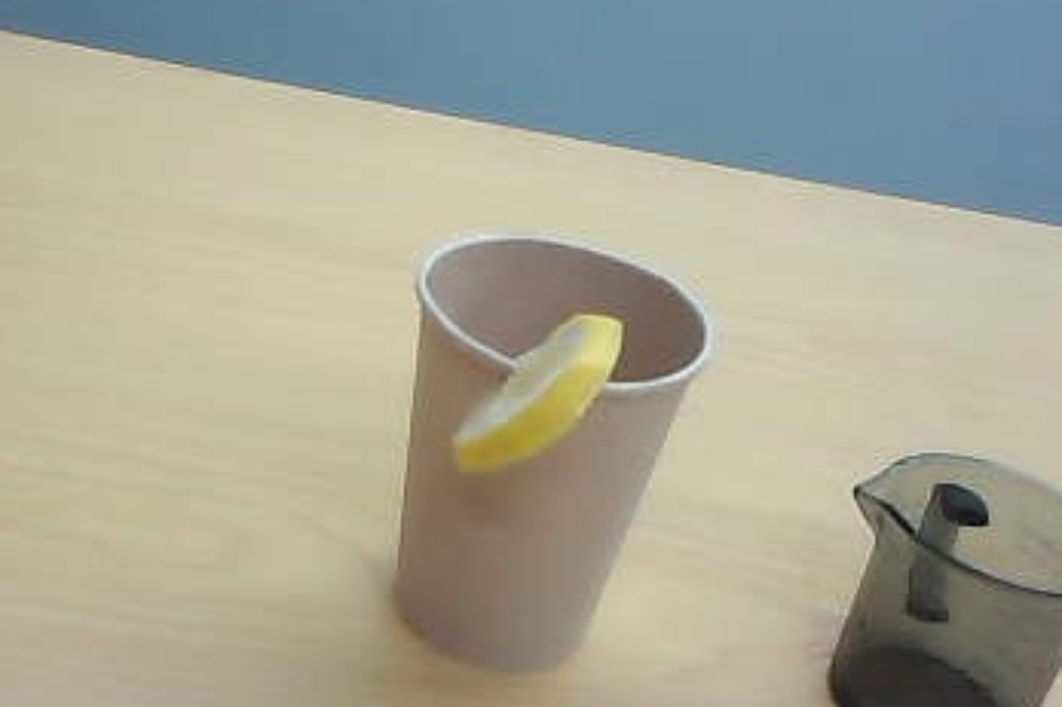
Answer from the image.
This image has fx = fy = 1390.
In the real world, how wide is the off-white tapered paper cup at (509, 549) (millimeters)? Close to 60 millimeters.
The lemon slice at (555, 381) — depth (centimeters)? About 28.7 centimeters.
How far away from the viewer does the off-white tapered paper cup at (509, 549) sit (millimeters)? About 337 millimeters from the camera.
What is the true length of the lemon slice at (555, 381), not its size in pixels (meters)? About 0.044 meters.
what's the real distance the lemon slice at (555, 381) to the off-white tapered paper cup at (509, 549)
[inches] They're about 2.6 inches apart.
